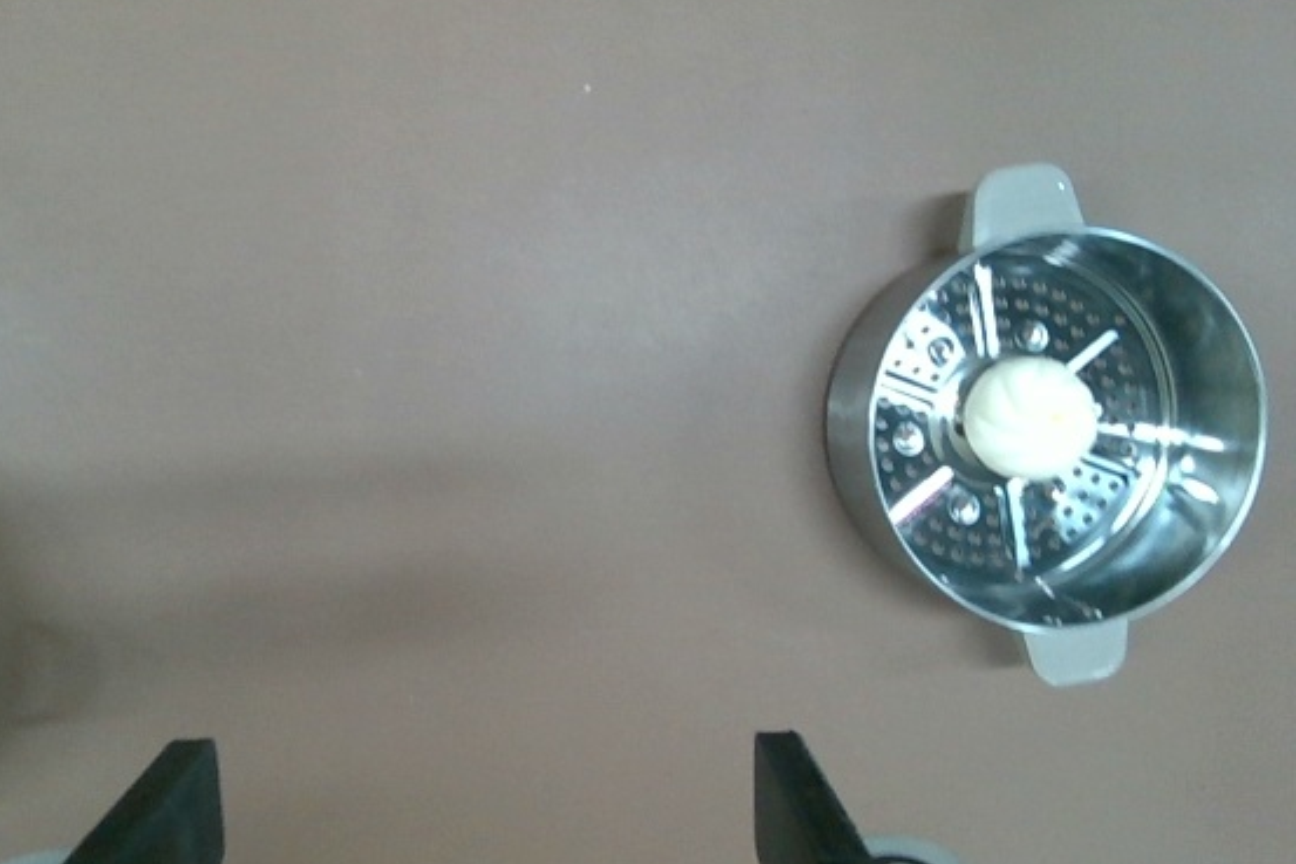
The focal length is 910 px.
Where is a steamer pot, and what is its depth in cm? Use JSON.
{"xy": [1231, 441], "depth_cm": 55.0}
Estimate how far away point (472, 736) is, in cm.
60.6
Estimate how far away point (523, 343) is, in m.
0.587
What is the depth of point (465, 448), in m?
0.591
